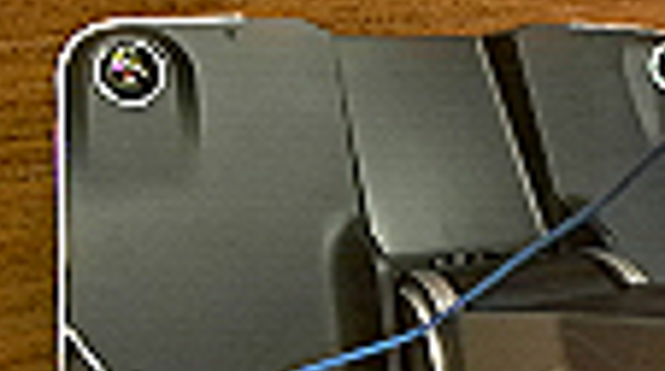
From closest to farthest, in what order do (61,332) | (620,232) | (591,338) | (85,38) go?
1. (591,338)
2. (61,332)
3. (85,38)
4. (620,232)

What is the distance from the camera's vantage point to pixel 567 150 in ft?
1.676

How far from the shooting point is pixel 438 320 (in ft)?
1.095

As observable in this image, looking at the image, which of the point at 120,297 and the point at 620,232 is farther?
the point at 620,232

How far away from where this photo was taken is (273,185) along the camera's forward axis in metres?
0.431

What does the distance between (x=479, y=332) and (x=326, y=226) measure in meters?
0.157

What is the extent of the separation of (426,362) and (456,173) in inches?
8.58

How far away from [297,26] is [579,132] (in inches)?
11.55

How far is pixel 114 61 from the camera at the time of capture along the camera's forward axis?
16.58 inches

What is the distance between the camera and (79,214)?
1.309 feet

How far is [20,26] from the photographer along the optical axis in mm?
701

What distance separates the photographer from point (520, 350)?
294mm

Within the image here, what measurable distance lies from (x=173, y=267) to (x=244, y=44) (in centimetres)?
19.6

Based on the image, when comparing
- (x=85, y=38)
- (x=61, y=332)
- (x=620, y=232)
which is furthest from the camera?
(x=620, y=232)

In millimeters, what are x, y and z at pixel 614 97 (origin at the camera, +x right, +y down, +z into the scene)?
(294, -92, 544)

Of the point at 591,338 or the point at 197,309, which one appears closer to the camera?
the point at 591,338

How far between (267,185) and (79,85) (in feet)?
0.531

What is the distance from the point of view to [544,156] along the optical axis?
1.655ft

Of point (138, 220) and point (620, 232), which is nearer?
point (138, 220)

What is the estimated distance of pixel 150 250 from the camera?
0.401 metres

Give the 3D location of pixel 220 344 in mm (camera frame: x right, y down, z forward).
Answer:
(-81, 115, 387)

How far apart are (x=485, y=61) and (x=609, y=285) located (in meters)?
0.286

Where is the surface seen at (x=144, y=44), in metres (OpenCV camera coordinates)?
(-0.148, -0.111, 0.431)
